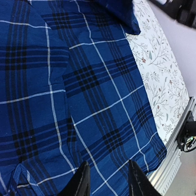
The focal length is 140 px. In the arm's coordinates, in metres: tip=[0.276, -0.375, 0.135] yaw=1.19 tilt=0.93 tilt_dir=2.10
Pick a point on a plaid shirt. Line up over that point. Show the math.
Plaid shirt: pixel (61, 81)
Spot straight below the gripper: (57, 147)
Gap right in the picture ~ 0.001 m
Gap up in the picture ~ 0.099 m
Picture right, in the arm's axes = (cos(yaw), sin(yaw)) = (cos(1.19), sin(1.19)) = (0.372, 0.928)
Picture up, in the arm's axes = (-sin(yaw), cos(yaw)) = (-0.928, 0.372)
Move = gap right * picture right + gap up * picture up = 0.001 * (0.372, 0.928) + 0.099 * (-0.928, 0.372) = (-0.092, 0.038) m
Target = tip + move = (0.276, -0.375) + (-0.092, 0.038) = (0.184, -0.337) m
Length of the move = sqrt((-0.092)**2 + 0.038**2) = 0.100 m
Lined up before the move (within 0.02 m)? 0.100 >= 0.02, so no
